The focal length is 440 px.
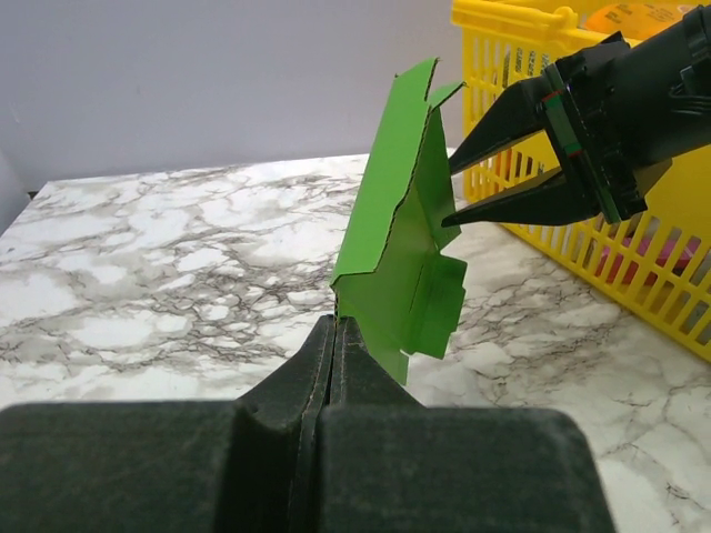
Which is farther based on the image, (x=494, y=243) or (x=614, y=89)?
(x=494, y=243)

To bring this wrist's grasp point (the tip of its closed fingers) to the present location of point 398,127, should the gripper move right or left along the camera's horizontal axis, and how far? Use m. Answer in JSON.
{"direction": "right", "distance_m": 0.022}

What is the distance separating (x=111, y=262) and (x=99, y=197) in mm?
181

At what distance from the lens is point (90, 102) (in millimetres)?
621

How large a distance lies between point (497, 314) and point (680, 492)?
19.2cm

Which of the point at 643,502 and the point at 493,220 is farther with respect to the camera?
the point at 643,502

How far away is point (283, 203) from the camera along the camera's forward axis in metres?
0.605

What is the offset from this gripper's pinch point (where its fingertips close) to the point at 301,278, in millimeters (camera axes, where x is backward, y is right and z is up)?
(-331, -56, 12)

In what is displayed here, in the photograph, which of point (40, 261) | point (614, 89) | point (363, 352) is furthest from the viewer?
point (40, 261)

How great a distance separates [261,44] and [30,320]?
45.4cm

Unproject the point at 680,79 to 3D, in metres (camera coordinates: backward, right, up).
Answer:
(-0.180, 0.135, 0.081)

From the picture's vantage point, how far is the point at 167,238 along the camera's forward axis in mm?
546

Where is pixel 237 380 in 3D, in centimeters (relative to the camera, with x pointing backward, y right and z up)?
(-37.4, -10.5, -9.4)

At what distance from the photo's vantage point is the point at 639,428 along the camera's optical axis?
33.2 centimetres

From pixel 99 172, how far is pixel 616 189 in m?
0.730

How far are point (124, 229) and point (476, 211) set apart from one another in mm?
491

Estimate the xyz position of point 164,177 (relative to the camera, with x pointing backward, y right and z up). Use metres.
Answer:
(-0.676, -0.302, 0.148)

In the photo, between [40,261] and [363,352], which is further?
[40,261]

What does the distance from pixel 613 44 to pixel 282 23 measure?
1.645 ft

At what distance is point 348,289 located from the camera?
0.572ft

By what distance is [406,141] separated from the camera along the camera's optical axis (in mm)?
169

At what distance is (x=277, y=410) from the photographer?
0.235 feet

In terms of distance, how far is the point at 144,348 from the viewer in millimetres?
405

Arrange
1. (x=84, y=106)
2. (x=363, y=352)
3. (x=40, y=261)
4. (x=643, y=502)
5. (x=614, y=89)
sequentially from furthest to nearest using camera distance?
(x=84, y=106)
(x=40, y=261)
(x=643, y=502)
(x=614, y=89)
(x=363, y=352)

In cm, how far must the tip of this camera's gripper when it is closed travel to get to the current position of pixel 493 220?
13.0

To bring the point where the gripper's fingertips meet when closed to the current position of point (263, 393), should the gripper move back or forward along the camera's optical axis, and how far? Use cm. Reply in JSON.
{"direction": "back", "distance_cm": 6.7}

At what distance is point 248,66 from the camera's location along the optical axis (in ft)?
2.052
